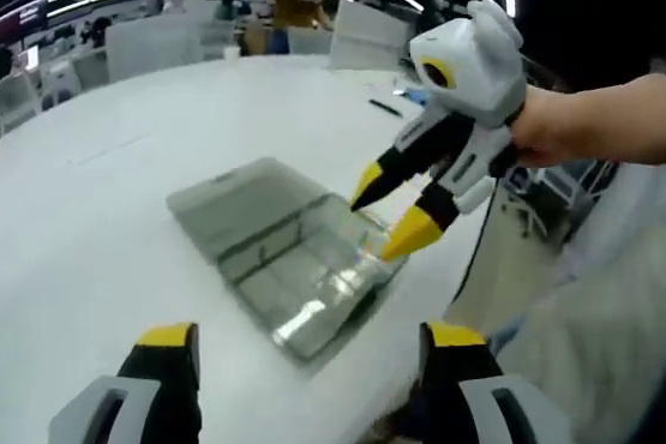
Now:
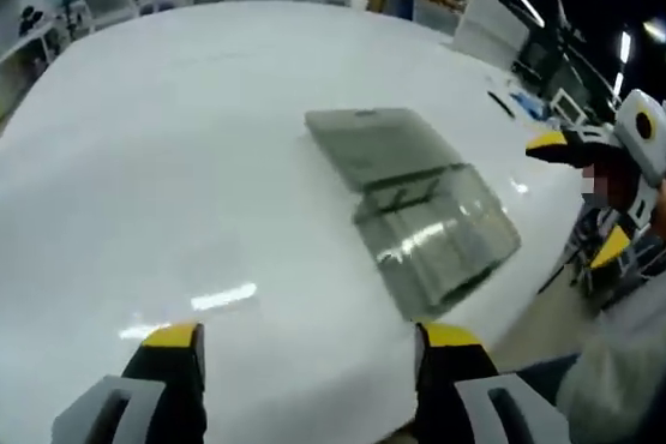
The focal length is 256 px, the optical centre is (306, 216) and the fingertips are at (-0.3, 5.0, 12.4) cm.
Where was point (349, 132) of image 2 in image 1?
[209, 203]
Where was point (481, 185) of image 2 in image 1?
[350, 209]
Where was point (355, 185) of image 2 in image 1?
[211, 257]
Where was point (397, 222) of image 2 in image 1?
[271, 276]
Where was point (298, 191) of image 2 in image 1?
[173, 275]
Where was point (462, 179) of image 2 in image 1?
[329, 210]
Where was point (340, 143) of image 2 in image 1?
[199, 218]
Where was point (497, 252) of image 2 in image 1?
[386, 267]
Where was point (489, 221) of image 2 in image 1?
[370, 239]
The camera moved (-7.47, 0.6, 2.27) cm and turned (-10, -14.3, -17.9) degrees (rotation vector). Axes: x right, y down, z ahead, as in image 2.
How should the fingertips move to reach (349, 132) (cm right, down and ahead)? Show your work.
Match in image 1: (209, 203)
Lens distortion: too large to triangulate
Estimated depth ≈ 28.6 cm
Right of the camera ≈ 5.1 cm
Down from the camera ≈ -9.9 cm
From the fingertips = (right, down, depth) - fingertips = (5.1, -9.9, 28.6) - (-0.3, 5.0, 12.4) = (5.4, -14.9, 16.2) cm
Would closing now pinch that exact spot? no
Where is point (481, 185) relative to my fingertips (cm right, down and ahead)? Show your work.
Match in image 1: (350, 209)
Lens distortion: too large to triangulate
Estimated depth ≈ 24.4 cm
Right of the camera ≈ 20.4 cm
Down from the camera ≈ -3.6 cm
From the fingertips = (right, down, depth) - fingertips = (20.4, -3.6, 24.4) - (-0.3, 5.0, 12.4) = (20.7, -8.6, 12.0) cm
Would closing now pinch that exact spot? no
